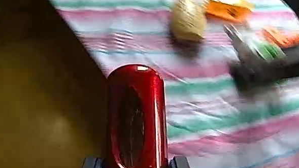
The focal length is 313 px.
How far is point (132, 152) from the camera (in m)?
0.115
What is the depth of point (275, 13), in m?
0.454
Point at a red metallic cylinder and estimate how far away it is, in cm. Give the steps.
Pixel: (135, 152)
Endpoints: (105, 155), (167, 154)
Size in the image = sqrt((167 - 105)^2 + (155 - 154)^2) = 62 px
Real size ≈ 2.3 cm
Distance from the camera = focal length * real size / size in the image = 313 * 2.3 / 62 = 11.6 cm
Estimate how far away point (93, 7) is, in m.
0.362
